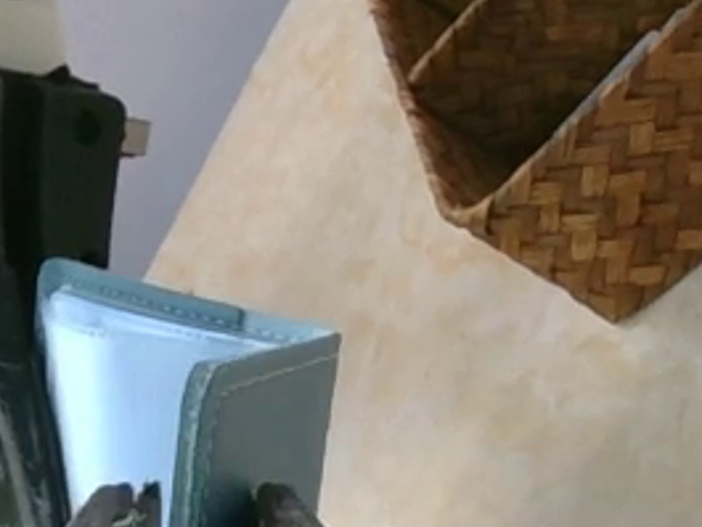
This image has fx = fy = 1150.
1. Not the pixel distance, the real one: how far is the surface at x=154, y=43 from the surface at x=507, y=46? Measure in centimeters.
43.2
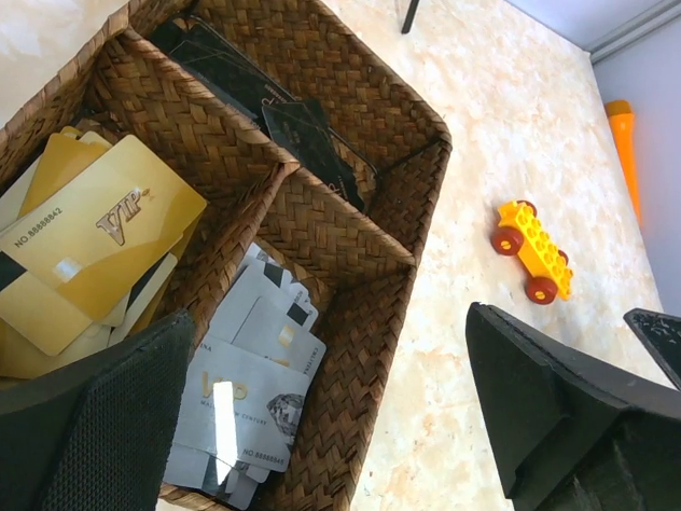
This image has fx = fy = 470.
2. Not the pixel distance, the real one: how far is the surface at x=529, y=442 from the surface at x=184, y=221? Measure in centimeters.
19.7
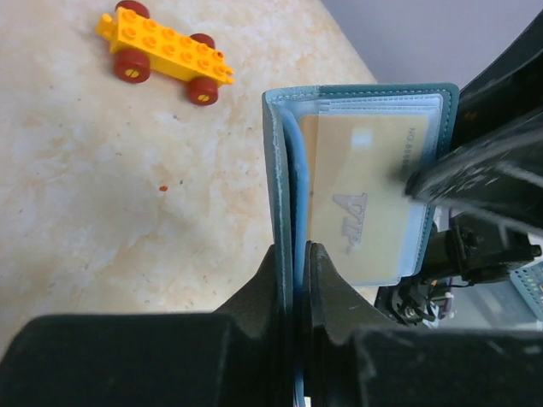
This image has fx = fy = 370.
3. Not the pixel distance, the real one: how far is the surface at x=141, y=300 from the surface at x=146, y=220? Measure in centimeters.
5.9
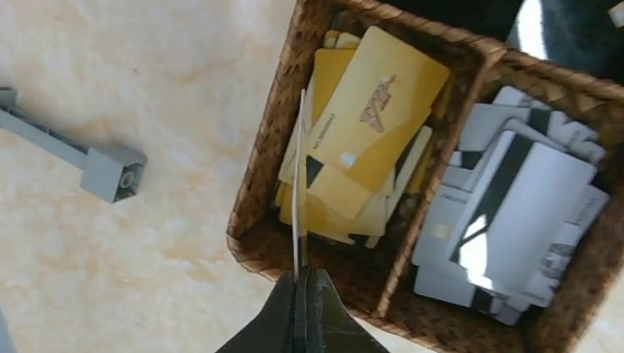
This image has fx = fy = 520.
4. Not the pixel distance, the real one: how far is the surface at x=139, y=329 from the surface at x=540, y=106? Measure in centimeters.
34.1
